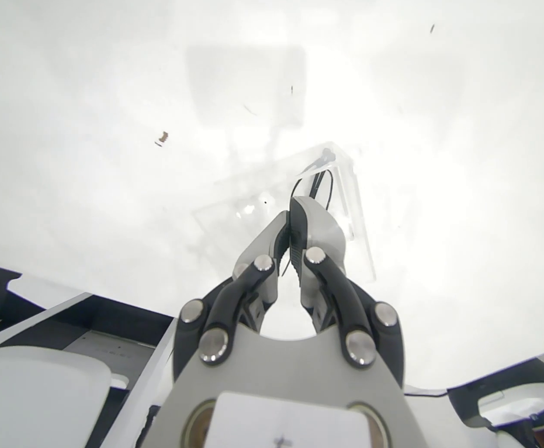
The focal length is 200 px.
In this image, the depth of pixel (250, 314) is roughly 7.9 centimeters.
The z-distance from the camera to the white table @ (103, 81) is 11.5 centimeters.
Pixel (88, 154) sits 14.2 centimeters from the camera.
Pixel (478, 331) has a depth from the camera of 22.7 centimeters.
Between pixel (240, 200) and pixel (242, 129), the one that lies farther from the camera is pixel (240, 200).
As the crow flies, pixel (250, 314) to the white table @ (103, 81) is 15.3 centimeters.
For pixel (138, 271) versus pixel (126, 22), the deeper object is pixel (138, 271).
